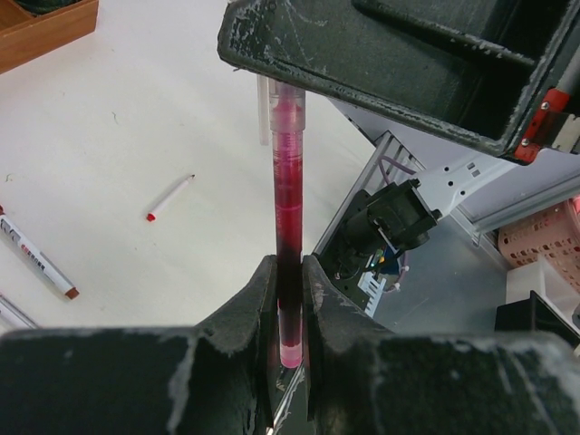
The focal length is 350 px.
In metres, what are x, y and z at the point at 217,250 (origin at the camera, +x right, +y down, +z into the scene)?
(-0.095, 0.041, 0.433)

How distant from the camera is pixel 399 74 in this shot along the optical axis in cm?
9.4

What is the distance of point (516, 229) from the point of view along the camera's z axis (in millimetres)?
779

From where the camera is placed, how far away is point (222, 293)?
41.3 cm

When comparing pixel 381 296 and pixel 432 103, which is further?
pixel 381 296

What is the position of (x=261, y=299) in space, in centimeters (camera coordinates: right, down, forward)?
(-0.9, 2.2, 9.6)

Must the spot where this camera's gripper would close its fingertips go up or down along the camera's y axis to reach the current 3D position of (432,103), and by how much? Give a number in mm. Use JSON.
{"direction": "up", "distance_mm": 50}

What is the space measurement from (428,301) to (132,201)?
1.589 ft

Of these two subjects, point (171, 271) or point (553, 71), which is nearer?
point (553, 71)

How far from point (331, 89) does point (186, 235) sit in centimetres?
35.9

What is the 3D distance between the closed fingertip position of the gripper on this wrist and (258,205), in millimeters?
351

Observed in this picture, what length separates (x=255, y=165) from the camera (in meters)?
0.522

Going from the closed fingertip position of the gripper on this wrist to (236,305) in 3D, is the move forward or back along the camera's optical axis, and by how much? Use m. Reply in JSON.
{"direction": "back", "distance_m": 0.057}

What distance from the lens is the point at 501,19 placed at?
9.3 centimetres

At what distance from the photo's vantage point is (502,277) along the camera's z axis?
765mm

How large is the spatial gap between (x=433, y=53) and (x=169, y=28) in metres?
0.567

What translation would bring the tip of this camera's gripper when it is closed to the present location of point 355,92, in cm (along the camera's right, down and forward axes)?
(1.8, -5.2, -5.6)

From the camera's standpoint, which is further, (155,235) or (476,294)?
(476,294)

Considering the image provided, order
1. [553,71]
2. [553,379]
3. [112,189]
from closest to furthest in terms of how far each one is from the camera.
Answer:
[553,379] → [553,71] → [112,189]

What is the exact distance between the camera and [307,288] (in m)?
0.105

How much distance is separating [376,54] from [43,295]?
358mm

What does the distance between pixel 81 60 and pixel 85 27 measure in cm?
4.5

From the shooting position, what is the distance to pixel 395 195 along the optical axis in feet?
1.459

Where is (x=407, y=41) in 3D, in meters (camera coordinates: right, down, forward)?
(0.029, -0.046, 0.092)

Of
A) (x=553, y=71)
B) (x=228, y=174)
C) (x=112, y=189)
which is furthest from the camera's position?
(x=228, y=174)

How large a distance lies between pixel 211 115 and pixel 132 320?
0.305m

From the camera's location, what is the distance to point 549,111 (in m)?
0.094
